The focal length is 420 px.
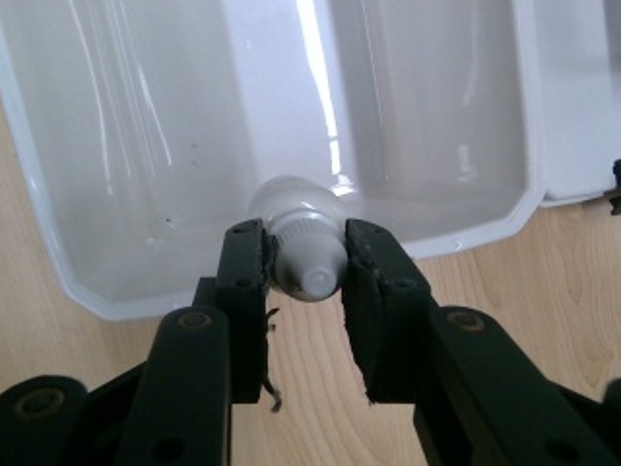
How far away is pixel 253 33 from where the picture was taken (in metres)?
0.253

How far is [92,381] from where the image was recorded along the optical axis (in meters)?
0.271

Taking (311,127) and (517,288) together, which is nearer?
(311,127)

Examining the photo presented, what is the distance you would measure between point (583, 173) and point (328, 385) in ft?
0.689

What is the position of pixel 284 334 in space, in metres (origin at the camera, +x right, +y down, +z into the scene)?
(-0.018, 0.069, 0.286)

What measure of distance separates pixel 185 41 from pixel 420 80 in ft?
0.457

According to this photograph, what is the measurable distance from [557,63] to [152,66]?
23.9 centimetres

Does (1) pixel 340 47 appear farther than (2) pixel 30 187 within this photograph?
Yes

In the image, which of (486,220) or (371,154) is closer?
(486,220)

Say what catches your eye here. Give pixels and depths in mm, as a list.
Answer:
- small white bottle (299, 206): 119 mm
- open white bin (249, 107): 259 mm

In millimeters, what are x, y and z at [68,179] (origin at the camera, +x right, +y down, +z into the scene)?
(-91, -20, 151)

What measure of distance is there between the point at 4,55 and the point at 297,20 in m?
0.173

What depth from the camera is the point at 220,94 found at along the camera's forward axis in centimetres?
25.5

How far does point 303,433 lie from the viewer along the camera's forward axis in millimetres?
299

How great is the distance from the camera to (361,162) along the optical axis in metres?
0.273

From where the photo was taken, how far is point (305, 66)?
26.0cm

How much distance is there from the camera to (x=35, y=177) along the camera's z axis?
133 mm

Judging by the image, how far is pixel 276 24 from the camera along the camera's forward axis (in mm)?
254
